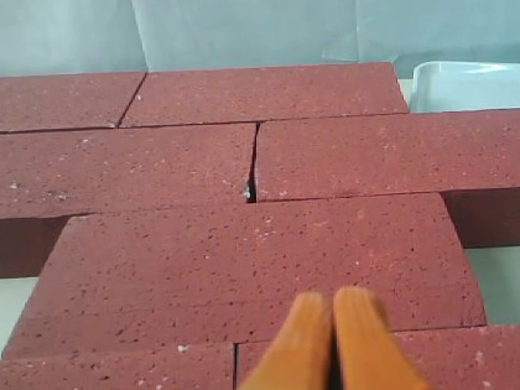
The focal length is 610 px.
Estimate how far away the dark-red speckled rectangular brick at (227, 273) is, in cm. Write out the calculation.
True size ~ 23.4 cm
Opposite edges: (37, 286), (464, 257)
Apparent size = sqrt((464 - 37)**2 + (286 - 257)**2) = 428 px
Distance from the camera = focal length * true size / apparent size = 610 * 23.4 / 428 = 33.4 cm
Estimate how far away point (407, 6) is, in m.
0.698
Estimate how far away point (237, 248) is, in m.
0.355
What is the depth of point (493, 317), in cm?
37.4
